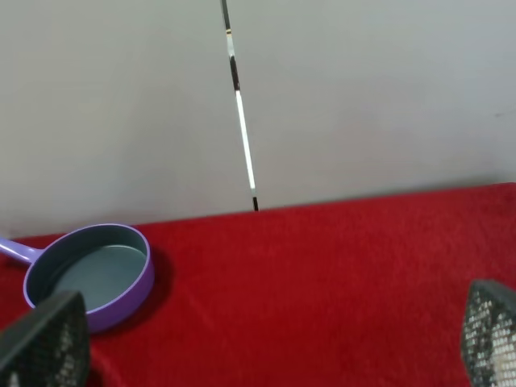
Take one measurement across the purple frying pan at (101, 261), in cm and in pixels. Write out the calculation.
Physical size ≈ 14.5 cm
Edge pixels: (23, 289), (153, 270)
Apparent size = sqrt((153 - 23)^2 + (289 - 270)^2) = 131 px
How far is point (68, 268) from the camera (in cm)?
62.0
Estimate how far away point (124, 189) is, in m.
0.65
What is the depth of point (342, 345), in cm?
49.7
